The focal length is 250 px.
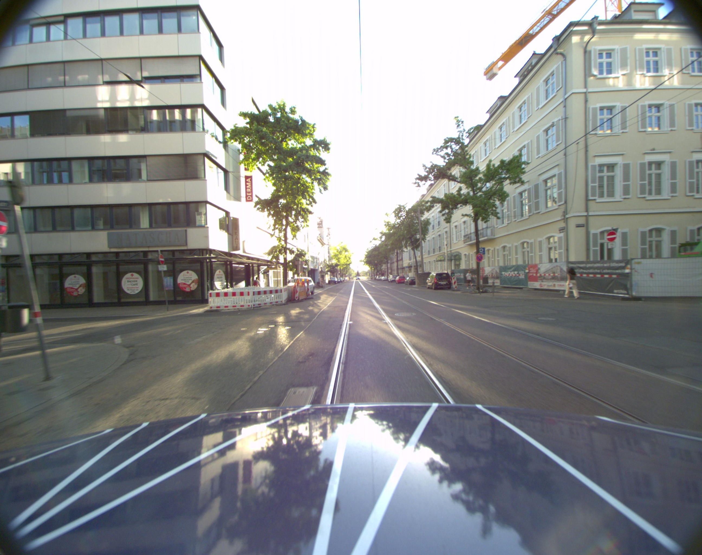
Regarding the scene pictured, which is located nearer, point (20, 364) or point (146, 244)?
point (20, 364)

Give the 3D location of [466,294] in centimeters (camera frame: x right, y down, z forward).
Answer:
(888, 111, 1922)

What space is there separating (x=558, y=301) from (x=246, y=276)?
2243 cm

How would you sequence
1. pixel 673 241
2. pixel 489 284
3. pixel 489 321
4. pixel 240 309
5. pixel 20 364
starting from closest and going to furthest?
pixel 20 364
pixel 489 321
pixel 240 309
pixel 673 241
pixel 489 284

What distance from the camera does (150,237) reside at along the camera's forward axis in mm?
15669

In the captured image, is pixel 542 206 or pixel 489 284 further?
pixel 489 284

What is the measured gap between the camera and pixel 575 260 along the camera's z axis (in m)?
15.3

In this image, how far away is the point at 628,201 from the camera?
1512 centimetres

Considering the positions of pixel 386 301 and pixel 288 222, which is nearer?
pixel 386 301

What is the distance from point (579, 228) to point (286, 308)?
18.5 meters

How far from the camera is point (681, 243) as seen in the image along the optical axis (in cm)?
1513

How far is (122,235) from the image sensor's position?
15.6m

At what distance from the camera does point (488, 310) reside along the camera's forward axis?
11010 millimetres

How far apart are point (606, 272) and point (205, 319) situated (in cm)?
1990

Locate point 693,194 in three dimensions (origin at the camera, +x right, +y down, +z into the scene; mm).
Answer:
(20719, -5172, 14966)

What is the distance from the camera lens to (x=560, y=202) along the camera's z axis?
16.2m

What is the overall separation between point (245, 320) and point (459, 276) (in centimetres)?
2675

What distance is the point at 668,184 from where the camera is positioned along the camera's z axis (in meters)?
15.0

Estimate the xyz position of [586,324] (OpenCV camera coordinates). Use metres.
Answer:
(7.09, 1.33, 7.48)

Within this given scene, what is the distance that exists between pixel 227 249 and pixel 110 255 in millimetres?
7952

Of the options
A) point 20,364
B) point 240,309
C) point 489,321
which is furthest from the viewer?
point 240,309

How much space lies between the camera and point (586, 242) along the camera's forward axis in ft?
49.9

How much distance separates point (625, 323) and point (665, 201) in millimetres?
14800
